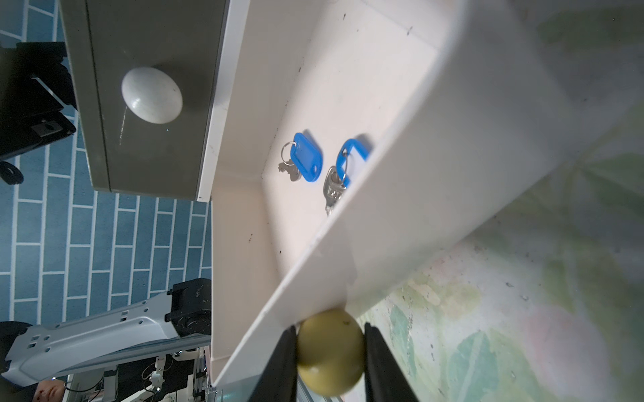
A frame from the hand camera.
quick q: the point at (133, 185) under 10cm from the cam? Return a boolean.

False

camera to the point at (311, 353) distance pls
A rough figure will do.

The point at (311, 353) sits about 8cm away.

Work out whether the point at (576, 336) or the point at (251, 154) is the more distant one.

The point at (251, 154) is further away.

What's the distance to the point at (555, 336) from the camera position? A rough figure will do.

The point at (555, 336) sits about 11cm away.

How far off is the point at (213, 207) from whoever took this picture? A rough figure will do.

Estimated at 22cm.

35cm — is the point at (315, 135) closer than that to the camera? Return a boolean.

True

